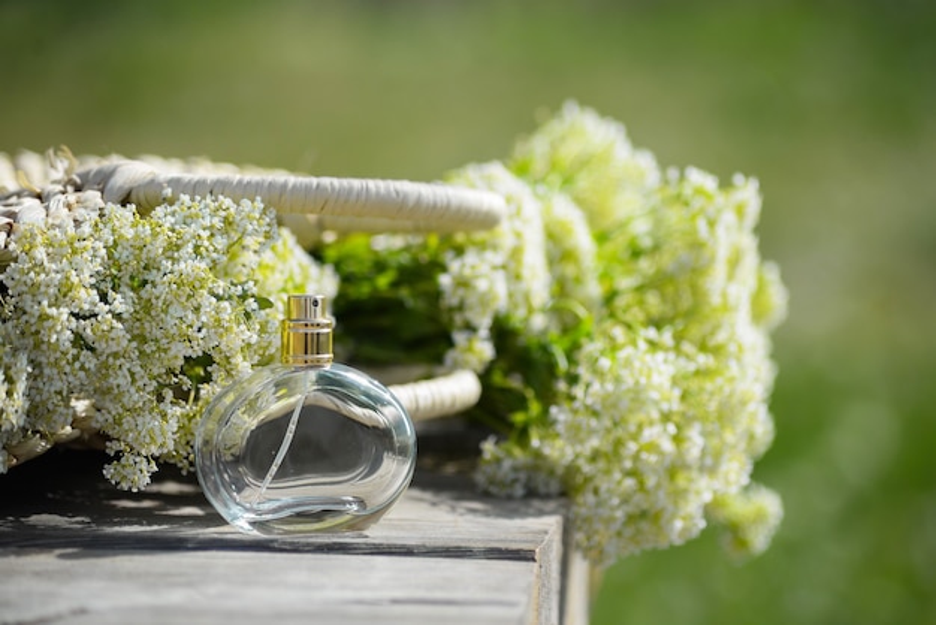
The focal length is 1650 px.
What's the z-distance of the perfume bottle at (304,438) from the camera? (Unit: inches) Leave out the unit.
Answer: 22.1
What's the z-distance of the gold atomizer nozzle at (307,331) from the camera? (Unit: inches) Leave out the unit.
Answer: 22.1
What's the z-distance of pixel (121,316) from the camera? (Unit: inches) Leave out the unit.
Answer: 22.8
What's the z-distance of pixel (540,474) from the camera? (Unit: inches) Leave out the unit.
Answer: 27.5
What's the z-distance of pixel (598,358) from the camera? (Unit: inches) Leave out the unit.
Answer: 27.8
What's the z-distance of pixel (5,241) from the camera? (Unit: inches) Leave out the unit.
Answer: 22.2
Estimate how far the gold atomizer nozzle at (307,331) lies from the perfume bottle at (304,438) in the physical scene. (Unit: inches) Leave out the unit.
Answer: 1.4
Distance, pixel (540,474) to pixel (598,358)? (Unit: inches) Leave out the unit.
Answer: 2.2
